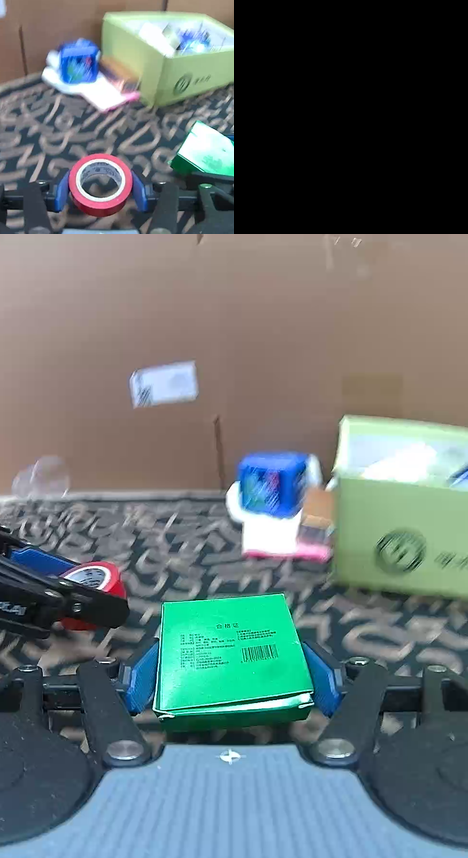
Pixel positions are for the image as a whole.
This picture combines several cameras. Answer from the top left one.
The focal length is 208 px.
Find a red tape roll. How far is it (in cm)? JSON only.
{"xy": [102, 207], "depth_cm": 12.0}
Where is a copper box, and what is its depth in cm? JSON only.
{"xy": [118, 73], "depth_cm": 29.8}
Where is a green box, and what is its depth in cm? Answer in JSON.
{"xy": [207, 151], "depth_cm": 16.7}
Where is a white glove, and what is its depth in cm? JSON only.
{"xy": [99, 93], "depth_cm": 30.2}
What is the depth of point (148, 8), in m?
0.41
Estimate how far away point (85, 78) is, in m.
0.31
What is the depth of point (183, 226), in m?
0.17
